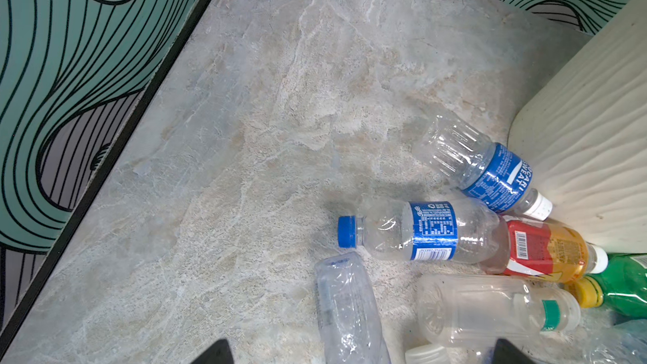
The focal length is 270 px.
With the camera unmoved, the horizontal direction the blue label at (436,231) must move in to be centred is left.
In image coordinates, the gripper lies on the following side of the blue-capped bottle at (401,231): left.
